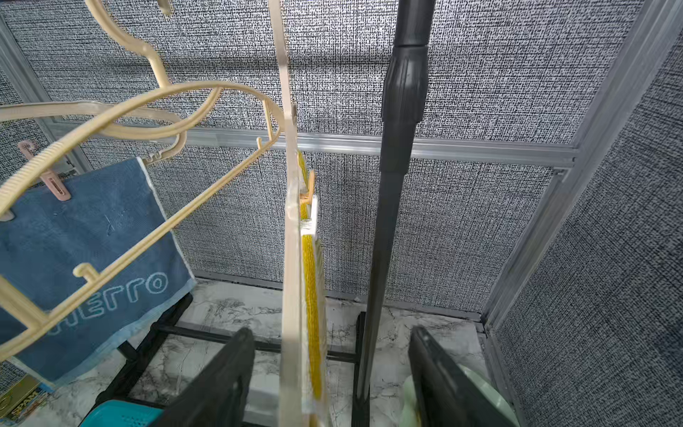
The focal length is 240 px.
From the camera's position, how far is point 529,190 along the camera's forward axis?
1.638 ft

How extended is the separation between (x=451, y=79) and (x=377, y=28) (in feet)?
0.501

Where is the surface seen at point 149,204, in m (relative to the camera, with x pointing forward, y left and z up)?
(0.422, 0.324, 0.004)

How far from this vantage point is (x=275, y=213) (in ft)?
2.222

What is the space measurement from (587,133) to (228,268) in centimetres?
97.8

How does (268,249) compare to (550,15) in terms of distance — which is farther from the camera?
(268,249)

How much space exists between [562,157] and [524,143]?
0.210ft

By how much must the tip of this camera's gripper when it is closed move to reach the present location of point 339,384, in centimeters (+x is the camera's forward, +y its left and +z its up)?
(47.5, -1.5, -34.5)

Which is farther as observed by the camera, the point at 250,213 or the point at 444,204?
the point at 250,213

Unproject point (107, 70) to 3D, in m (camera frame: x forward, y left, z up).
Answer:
(0.535, 0.506, 0.286)

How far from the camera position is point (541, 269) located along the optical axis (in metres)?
0.532

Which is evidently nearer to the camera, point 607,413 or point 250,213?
point 607,413

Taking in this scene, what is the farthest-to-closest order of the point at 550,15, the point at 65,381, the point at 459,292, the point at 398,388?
the point at 459,292, the point at 398,388, the point at 65,381, the point at 550,15

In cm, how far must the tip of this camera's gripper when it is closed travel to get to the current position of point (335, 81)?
45.7

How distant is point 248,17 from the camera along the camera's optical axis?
1.407 feet

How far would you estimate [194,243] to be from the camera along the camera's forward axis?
81.8 cm

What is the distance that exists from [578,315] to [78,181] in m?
0.853

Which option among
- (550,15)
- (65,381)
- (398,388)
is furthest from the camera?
(398,388)

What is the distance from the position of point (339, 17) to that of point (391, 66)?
1.031 feet

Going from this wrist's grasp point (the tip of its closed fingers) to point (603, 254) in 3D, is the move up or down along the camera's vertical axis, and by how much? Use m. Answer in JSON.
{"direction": "down", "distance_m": 0.024}

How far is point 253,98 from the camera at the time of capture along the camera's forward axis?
1.666ft

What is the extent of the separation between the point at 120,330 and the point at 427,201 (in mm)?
673

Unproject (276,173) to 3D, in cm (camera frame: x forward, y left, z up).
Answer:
(60.6, 14.3, 8.0)

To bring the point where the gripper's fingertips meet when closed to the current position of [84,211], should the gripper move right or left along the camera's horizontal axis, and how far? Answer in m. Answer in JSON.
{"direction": "left", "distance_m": 0.374}

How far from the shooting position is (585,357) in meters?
0.418

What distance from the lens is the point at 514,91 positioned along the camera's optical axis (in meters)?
0.410

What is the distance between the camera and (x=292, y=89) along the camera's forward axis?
1.615ft
